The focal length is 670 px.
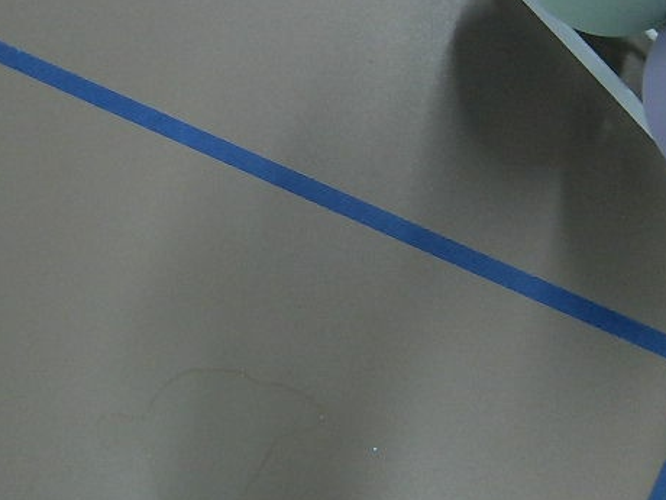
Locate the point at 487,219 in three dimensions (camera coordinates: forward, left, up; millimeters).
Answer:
(309, -71, 14)

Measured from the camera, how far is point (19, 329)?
0.321m

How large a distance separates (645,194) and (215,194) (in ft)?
0.649

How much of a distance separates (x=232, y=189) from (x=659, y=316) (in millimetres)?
203

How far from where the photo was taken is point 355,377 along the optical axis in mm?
311

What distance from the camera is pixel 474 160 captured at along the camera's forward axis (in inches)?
12.19

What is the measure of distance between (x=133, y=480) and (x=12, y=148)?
0.560 feet

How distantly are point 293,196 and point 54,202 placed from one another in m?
0.117

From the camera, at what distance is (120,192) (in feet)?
1.047

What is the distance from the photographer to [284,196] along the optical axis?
315mm

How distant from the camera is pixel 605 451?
304 millimetres

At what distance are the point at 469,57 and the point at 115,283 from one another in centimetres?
19.9

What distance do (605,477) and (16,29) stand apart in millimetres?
350

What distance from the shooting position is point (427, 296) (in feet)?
1.017

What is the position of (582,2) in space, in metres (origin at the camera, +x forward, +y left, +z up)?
(0.236, -0.089, 0.088)

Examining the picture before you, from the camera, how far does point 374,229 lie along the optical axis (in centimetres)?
31.2

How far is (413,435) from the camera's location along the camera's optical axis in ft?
1.014

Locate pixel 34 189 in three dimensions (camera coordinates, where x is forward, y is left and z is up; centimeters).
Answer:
(32.2, 14.6, 3.0)
